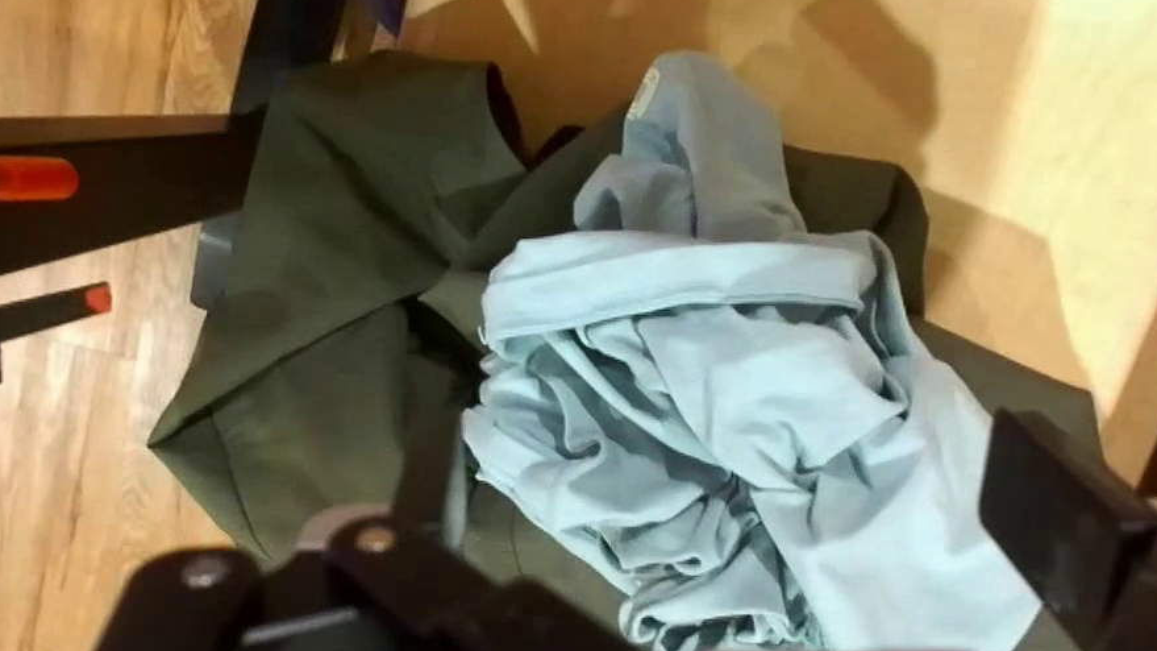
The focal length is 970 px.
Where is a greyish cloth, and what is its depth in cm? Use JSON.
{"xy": [394, 200], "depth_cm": 56.3}
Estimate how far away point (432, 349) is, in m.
0.558
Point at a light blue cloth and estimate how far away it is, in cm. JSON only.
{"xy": [721, 424], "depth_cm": 35.2}
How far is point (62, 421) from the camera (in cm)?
118.7
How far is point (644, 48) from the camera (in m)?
0.575
